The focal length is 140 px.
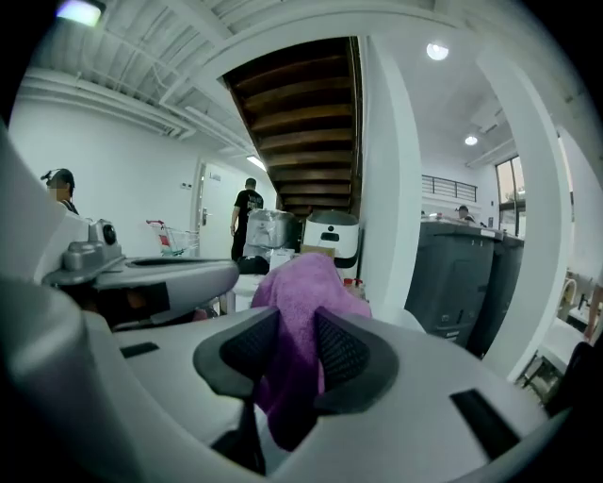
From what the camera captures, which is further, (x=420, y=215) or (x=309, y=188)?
(x=309, y=188)

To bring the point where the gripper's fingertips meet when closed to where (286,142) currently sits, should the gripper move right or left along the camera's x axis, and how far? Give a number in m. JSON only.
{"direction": "left", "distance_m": 0.148}

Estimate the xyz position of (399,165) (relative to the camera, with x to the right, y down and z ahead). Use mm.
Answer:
(396, -287, 465)

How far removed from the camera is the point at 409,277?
0.474m

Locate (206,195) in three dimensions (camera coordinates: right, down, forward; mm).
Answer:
(-1755, -791, 2361)

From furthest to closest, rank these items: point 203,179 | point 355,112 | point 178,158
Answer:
point 203,179, point 178,158, point 355,112

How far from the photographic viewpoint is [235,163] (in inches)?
113.92

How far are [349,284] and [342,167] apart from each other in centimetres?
154.5

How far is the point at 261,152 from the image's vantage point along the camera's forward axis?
1.720m

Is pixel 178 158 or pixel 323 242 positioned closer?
pixel 323 242

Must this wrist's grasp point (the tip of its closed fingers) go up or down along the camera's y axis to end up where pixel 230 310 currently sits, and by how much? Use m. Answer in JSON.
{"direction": "down", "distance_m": 0.232}

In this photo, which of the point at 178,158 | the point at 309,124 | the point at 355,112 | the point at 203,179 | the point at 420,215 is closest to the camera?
the point at 420,215

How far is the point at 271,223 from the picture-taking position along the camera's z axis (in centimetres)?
153.4

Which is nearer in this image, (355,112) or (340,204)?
(355,112)

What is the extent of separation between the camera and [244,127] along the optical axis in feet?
6.218

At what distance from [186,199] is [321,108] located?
2.402 metres

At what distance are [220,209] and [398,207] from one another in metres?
3.059

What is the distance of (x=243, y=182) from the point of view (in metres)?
3.277

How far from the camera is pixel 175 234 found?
5.863 ft

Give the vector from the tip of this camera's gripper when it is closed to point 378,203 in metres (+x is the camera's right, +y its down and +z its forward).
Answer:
(0.526, -0.280, 0.752)

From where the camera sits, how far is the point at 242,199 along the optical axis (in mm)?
1881

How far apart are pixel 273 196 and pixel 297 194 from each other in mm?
2068

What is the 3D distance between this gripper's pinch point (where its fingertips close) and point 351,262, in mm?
1232

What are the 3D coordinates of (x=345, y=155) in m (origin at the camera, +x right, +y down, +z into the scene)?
(0.558, -1.007, 1.558)

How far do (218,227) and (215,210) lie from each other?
357 mm

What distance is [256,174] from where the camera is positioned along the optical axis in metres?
3.692

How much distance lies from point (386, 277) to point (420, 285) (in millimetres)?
300
